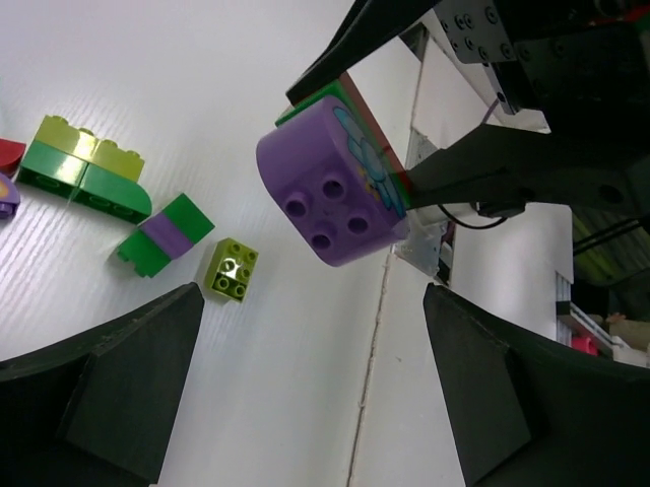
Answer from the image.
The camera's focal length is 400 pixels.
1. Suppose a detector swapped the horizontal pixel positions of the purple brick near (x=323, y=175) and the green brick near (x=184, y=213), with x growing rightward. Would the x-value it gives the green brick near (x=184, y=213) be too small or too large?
too large
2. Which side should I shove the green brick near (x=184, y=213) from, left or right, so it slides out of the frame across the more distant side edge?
left
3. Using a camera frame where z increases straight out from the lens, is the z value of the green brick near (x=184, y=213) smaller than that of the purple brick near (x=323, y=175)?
no
